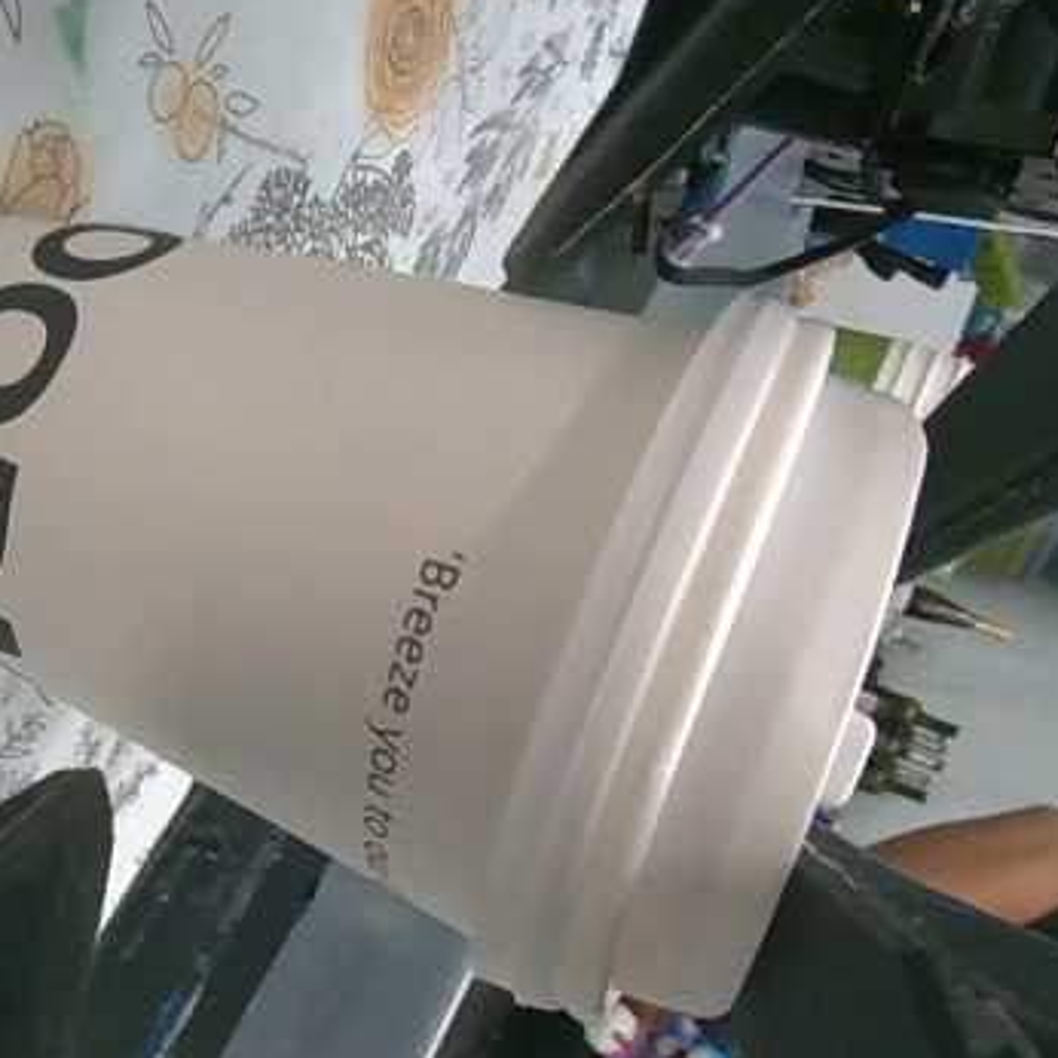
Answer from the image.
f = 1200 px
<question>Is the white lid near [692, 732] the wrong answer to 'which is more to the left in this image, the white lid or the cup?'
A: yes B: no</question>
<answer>A</answer>
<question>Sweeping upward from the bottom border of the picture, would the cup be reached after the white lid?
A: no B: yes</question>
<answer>B</answer>
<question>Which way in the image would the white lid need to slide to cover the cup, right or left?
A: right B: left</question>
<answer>B</answer>
